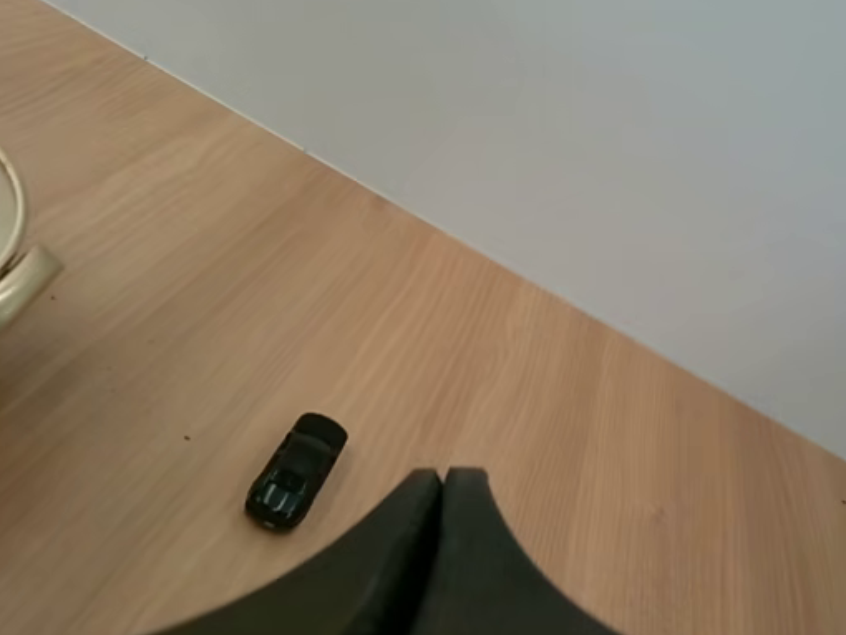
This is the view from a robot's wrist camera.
### Seen from the wrist camera, is moving the black car at <286, 488> toward the lid at <5, 201> a move to the right or to the left?
left

### Direction in the image for moving the black car at <286, 488> to the lid at <5, 201>? Answer up or down.
up

### Does the black car at <286, 488> come in narrower than 6 cm? (yes/no)
yes

